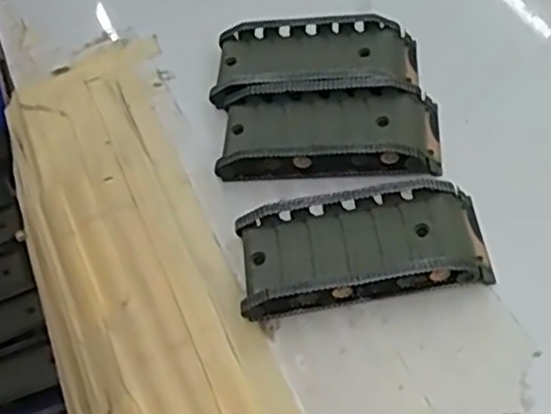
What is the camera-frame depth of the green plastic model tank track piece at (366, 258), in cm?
28.4
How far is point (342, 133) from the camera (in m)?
0.311
